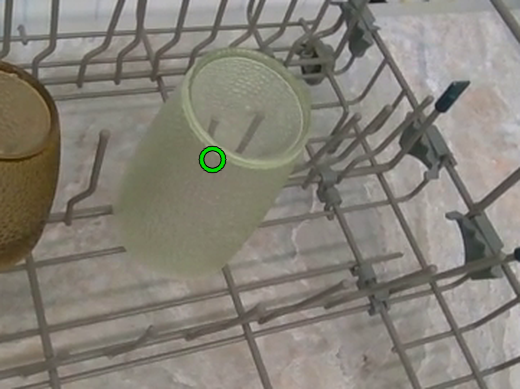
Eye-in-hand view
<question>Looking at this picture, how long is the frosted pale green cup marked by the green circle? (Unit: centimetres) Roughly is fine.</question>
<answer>Approx. 13cm.</answer>
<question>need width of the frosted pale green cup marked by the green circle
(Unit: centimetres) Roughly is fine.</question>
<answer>Approx. 7cm.</answer>
